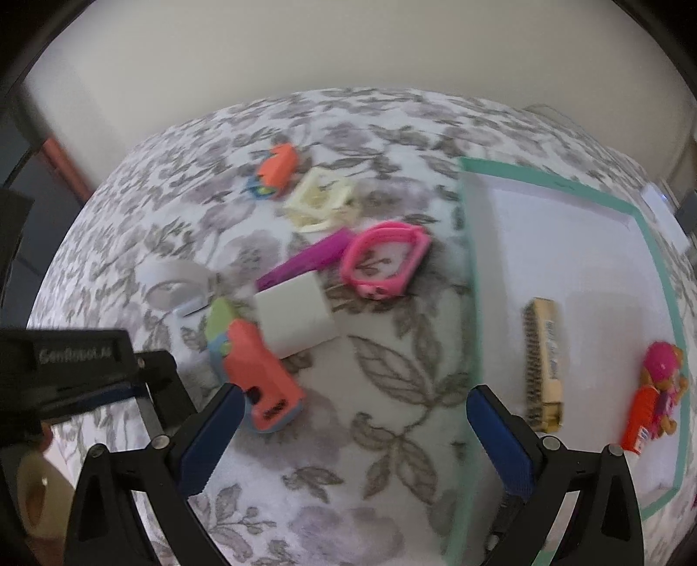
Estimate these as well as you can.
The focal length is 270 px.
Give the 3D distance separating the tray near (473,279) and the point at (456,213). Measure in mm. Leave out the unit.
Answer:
76
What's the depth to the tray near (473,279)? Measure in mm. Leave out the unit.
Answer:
155
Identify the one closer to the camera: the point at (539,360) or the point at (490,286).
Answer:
point at (539,360)
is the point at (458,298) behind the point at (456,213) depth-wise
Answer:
No.
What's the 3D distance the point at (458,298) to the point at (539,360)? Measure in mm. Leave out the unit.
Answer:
69
